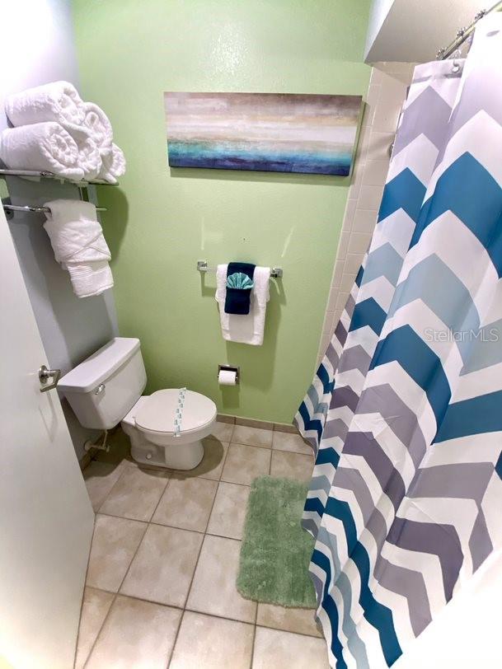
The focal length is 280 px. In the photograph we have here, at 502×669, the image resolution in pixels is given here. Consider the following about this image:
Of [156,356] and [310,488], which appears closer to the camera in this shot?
[310,488]

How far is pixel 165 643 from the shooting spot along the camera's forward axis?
1023mm

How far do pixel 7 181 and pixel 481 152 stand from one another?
146 cm

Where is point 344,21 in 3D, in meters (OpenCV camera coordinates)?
(0.38, -1.27, 1.15)

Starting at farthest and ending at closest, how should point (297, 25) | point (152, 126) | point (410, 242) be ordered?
point (152, 126), point (297, 25), point (410, 242)

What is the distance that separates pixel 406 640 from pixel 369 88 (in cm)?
187

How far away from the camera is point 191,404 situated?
1.62 m

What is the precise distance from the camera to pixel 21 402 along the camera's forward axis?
2.70 feet

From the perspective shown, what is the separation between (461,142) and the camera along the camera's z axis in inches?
21.4

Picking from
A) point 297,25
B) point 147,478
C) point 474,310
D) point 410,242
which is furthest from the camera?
point 147,478

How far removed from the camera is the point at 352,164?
4.35ft

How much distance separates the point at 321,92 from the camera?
4.08ft

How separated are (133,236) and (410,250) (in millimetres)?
1454

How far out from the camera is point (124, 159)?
1.38 m

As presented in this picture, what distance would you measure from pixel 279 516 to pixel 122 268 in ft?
5.34

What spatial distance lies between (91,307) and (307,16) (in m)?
1.65

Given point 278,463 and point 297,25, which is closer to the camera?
point 297,25

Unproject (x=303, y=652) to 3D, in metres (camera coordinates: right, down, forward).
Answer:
(0.19, 1.15, 1.03)

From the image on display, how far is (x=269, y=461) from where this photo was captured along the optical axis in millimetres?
1776

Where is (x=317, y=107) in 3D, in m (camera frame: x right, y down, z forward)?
(0.29, -1.00, 1.25)

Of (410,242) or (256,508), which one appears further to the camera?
(256,508)

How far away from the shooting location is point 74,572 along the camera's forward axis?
1.07 metres

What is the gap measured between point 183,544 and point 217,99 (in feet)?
6.71
